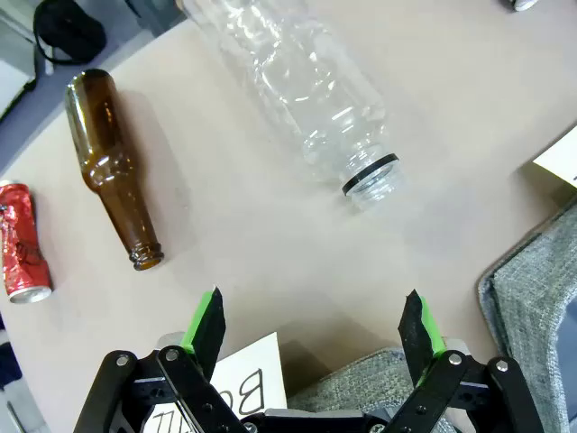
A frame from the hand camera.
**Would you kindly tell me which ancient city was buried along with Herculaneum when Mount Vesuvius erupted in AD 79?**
Pompeii was buried along with Herculaneum in that eruption.

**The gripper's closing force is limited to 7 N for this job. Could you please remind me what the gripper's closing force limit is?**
It's 7 N.

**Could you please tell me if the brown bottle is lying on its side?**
Yes, it is.

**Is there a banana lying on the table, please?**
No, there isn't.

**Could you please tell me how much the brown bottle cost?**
Sorry, I can't tell its price.

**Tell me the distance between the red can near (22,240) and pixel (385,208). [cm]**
~35.1 centimetres

